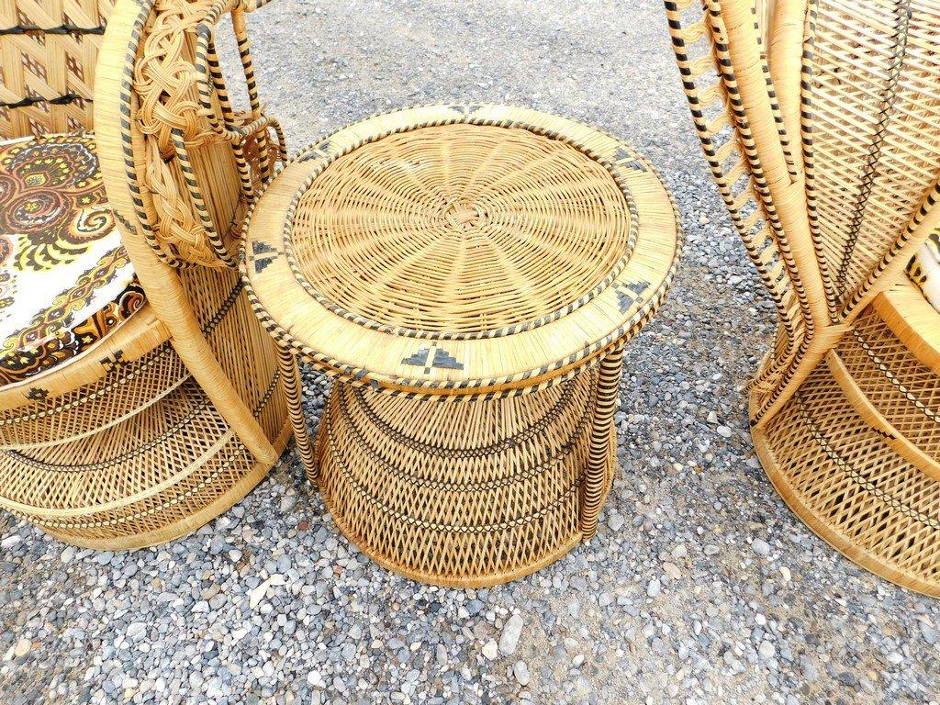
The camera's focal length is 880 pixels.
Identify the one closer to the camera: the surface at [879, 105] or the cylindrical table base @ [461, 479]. surface at [879, 105]
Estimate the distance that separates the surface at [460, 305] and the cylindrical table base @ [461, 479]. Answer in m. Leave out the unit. 0.32
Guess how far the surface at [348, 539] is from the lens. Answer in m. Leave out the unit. 1.46
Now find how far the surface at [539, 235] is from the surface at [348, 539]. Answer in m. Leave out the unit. 0.61
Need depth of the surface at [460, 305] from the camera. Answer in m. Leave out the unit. 1.11
